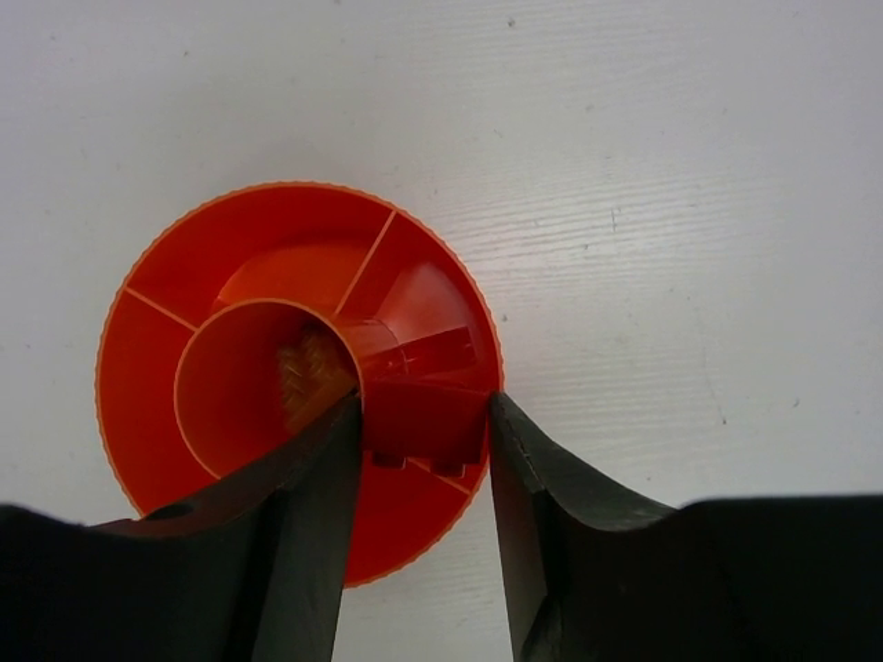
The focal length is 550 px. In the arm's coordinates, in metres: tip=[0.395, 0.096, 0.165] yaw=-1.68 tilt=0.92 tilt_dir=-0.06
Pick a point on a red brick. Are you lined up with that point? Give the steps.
Red brick: pixel (414, 430)
Where the gripper would land if lowered straight down: (425, 405)
Gap right in the picture ~ -0.002 m
Gap up in the picture ~ -0.006 m
Picture right, in the arm's axes = (cos(yaw), sin(yaw)) = (cos(-1.68), sin(-1.68)) = (-0.109, -0.994)
Picture up, in the arm's axes = (-sin(yaw), cos(yaw)) = (0.994, -0.109)
Move = gap right * picture right + gap up * picture up = -0.002 * (-0.109, -0.994) + (-0.006) * (0.994, -0.109) = (-0.006, 0.003) m
Target = tip + move = (0.395, 0.096) + (-0.006, 0.003) = (0.389, 0.099) m
Distance to move = sqrt((-0.006)**2 + 0.003**2) = 0.007 m
Lined up (within 0.02 m)? 0.007 < 0.02, so yes
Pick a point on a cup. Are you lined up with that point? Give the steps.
Cup: pixel (228, 379)
Where the gripper would land if lowered straight down: (425, 405)
Gap right in the picture ~ -0.075 m
Gap up in the picture ~ 0.006 m
Picture right, in the arm's axes = (cos(yaw), sin(yaw)) = (cos(-1.68), sin(-1.68)) = (-0.109, -0.994)
Picture up, in the arm's axes = (-sin(yaw), cos(yaw)) = (0.994, -0.109)
Move = gap right * picture right + gap up * picture up = -0.075 * (-0.109, -0.994) + 0.006 * (0.994, -0.109) = (0.014, 0.074) m
Target = tip + move = (0.395, 0.096) + (0.014, 0.074) = (0.409, 0.170) m
Distance to move = sqrt(0.014**2 + 0.074**2) = 0.075 m
Lined up (within 0.02 m)? 0.075 >= 0.02, so no
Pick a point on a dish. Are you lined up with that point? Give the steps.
Dish: pixel (152, 276)
Where the gripper would land if lowered straight down: (425, 405)
Gap right in the picture ~ -0.104 m
Gap up in the picture ~ 0.044 m
Picture right, in the arm's axes = (cos(yaw), sin(yaw)) = (cos(-1.68), sin(-1.68)) = (-0.109, -0.994)
Picture up, in the arm's axes = (-sin(yaw), cos(yaw)) = (0.994, -0.109)
Move = gap right * picture right + gap up * picture up = -0.104 * (-0.109, -0.994) + 0.044 * (0.994, -0.109) = (0.055, 0.099) m
Target = tip + move = (0.395, 0.096) + (0.055, 0.099) = (0.450, 0.195) m
Distance to move = sqrt(0.055**2 + 0.099**2) = 0.113 m
Lined up (within 0.02 m)? 0.113 >= 0.02, so no
